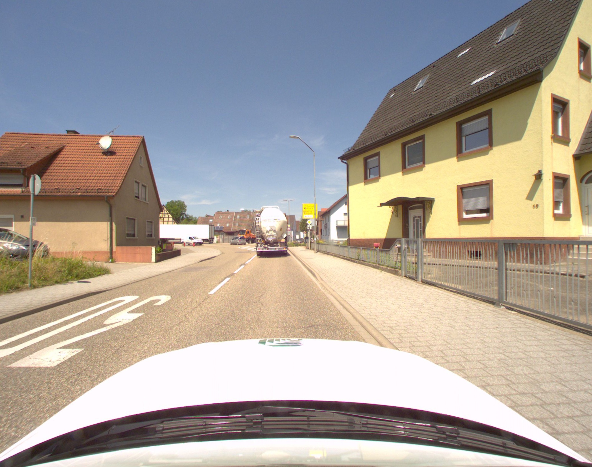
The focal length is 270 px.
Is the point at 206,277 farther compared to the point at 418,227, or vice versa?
the point at 418,227

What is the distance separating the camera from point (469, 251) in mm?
6321

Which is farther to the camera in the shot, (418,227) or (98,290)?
(418,227)

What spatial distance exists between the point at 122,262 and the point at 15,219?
642 centimetres

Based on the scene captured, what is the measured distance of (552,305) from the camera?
5638 millimetres

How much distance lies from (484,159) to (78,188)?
2095 centimetres

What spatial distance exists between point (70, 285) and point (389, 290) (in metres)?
9.59

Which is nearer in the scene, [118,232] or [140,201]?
[118,232]

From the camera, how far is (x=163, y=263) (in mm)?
15821

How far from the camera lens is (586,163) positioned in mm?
11335

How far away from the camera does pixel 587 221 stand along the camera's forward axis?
1145 centimetres

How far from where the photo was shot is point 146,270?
1263cm

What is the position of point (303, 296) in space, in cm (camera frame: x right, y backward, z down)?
(15, -695, 160)

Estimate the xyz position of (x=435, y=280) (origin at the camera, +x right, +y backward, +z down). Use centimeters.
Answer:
(366, -748, 124)

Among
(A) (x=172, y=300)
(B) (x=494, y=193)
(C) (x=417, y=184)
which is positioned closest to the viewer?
(A) (x=172, y=300)

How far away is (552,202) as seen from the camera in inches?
410

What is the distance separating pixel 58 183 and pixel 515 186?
23.1 metres

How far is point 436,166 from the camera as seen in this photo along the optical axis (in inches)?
534

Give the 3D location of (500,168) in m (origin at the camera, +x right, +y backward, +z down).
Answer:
(7.95, -11.28, -2.53)

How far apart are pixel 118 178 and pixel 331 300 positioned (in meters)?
16.3

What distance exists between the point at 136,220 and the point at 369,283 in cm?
1738

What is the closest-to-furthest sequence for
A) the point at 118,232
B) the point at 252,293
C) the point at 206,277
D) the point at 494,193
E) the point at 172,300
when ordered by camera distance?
the point at 172,300 < the point at 252,293 < the point at 206,277 < the point at 494,193 < the point at 118,232

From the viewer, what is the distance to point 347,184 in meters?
19.1
